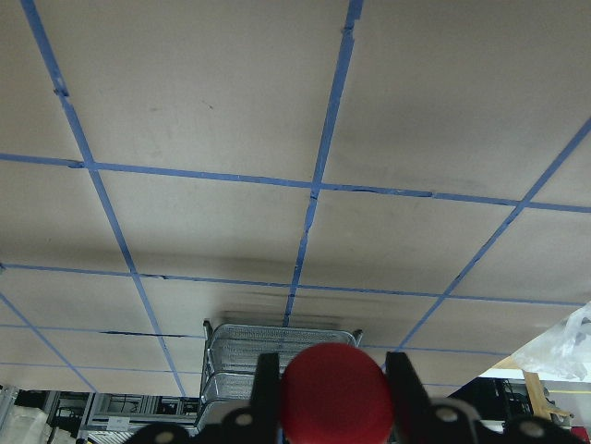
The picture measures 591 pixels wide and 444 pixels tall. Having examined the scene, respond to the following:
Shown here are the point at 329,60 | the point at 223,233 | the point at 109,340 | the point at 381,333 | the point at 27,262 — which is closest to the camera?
the point at 329,60

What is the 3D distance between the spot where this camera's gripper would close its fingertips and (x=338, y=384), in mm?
26

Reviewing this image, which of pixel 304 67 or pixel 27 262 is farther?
pixel 27 262

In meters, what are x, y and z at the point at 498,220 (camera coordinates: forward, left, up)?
(0.515, -0.239, 0.001)

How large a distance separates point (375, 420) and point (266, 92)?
0.30m

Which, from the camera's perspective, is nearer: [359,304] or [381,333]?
[359,304]

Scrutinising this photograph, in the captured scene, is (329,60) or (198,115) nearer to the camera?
(329,60)

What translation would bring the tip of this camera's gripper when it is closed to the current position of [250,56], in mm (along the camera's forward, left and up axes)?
(183, 51, 191)

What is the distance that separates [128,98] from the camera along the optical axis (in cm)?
38.0

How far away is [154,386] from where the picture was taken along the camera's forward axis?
112.9 cm

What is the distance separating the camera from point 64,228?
0.55m

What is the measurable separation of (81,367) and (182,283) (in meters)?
0.55

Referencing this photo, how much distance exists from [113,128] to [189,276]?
0.29m

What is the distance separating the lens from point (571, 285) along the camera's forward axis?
2.100ft

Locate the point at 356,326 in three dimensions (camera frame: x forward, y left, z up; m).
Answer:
(0.785, -0.105, -0.194)

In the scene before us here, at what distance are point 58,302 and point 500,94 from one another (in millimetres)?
725

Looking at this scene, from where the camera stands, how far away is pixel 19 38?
13.17 inches

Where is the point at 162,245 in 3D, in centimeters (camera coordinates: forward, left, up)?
(57.4, 18.5, -3.3)

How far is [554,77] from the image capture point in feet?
1.16

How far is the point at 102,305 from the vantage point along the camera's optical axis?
731 mm

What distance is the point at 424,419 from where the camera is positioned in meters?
0.11

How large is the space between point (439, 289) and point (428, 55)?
0.42 m

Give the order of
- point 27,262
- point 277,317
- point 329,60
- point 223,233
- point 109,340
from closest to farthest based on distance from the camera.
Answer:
point 329,60 → point 223,233 → point 27,262 → point 277,317 → point 109,340

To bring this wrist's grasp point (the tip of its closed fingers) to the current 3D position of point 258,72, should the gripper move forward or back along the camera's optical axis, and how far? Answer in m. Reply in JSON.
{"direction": "forward", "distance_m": 0.195}

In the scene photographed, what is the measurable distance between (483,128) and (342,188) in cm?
15.4

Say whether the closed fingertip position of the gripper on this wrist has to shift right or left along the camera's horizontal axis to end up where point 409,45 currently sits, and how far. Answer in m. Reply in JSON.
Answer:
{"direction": "right", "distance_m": 0.074}

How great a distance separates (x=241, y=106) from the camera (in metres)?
0.39
